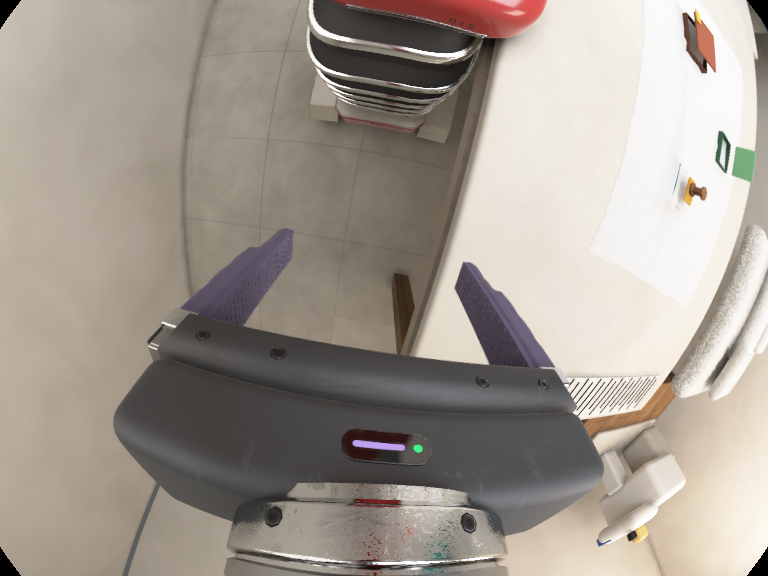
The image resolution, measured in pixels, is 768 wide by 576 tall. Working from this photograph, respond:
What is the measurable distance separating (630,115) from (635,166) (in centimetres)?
10.5

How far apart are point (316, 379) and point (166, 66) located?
134.5 cm

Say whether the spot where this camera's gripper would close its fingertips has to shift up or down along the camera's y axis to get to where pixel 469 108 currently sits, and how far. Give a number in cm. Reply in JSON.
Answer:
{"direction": "up", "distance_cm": 28.9}

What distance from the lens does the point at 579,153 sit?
1.188 feet

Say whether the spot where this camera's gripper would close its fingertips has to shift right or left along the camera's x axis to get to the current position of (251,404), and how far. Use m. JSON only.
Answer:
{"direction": "left", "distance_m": 0.024}

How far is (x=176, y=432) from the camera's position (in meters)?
0.040

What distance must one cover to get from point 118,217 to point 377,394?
1180 millimetres

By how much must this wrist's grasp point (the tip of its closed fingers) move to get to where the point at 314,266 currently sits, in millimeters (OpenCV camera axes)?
(-315, -78, 1051)

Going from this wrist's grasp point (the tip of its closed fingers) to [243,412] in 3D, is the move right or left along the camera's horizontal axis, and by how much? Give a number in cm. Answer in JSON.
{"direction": "left", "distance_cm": 2.5}

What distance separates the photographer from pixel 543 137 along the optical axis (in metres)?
0.355

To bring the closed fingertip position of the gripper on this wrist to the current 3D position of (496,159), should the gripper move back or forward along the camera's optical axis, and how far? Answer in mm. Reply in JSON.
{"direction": "forward", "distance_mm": 170}

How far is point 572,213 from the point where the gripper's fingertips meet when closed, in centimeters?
41.9

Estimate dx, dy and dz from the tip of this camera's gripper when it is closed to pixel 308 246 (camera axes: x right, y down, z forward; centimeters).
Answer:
(-33.3, -16.5, 100.5)

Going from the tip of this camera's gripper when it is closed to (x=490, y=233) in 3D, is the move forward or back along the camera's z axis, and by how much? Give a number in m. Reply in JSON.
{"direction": "forward", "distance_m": 0.228}

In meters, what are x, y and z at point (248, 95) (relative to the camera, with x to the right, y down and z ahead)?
(-0.570, -0.810, 0.882)

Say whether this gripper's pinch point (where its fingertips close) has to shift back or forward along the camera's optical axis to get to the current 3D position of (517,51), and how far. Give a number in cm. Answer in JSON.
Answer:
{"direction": "forward", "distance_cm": 8.2}

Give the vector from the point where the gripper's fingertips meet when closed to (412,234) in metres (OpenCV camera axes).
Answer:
(0.129, -0.211, 0.988)

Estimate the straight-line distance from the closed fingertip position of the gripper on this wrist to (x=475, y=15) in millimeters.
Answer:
349

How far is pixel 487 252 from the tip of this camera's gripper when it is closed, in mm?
306

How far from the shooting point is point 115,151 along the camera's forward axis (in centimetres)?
55.6
